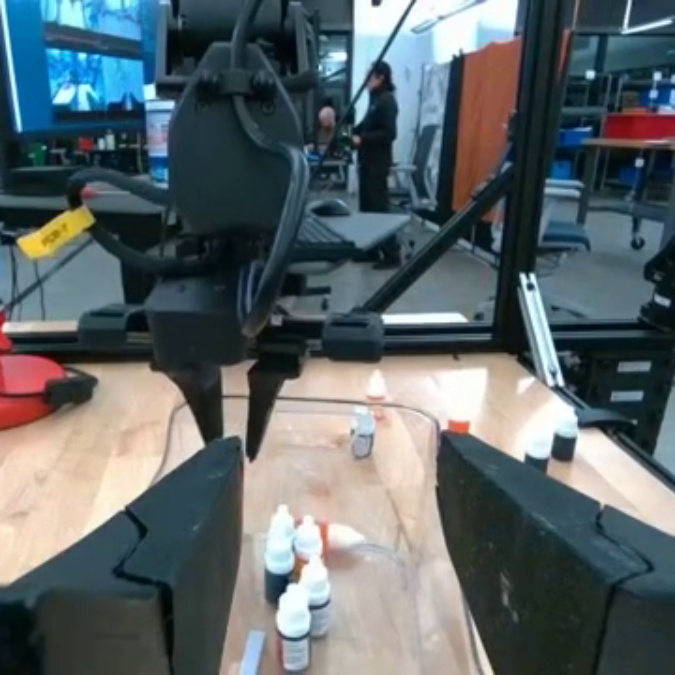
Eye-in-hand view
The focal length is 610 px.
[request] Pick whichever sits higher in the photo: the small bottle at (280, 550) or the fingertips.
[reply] the fingertips
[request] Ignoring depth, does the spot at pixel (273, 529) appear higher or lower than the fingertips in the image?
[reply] lower
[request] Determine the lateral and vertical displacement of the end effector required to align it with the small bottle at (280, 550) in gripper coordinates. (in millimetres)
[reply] 10 millimeters to the left, then 199 millimeters down
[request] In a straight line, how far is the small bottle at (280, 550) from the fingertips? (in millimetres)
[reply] 297 millimeters
